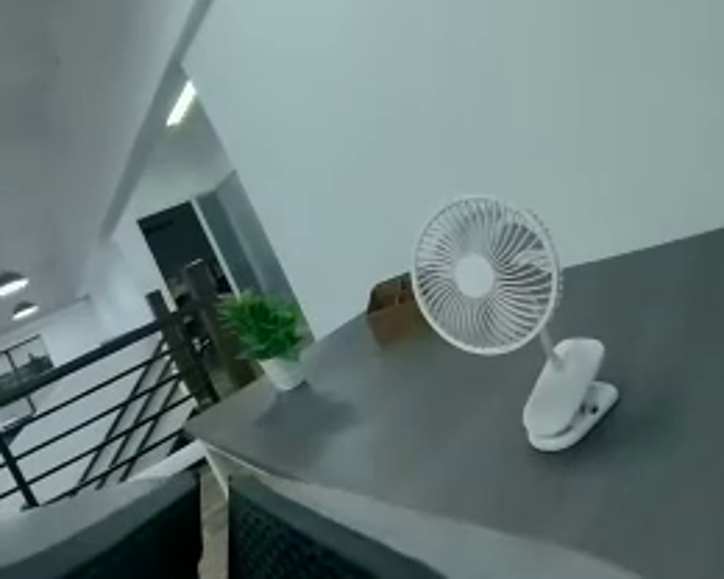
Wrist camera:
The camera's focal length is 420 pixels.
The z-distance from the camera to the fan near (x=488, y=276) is 0.41 m.
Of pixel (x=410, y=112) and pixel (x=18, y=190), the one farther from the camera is pixel (x=18, y=190).
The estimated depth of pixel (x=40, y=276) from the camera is 4.17 m.
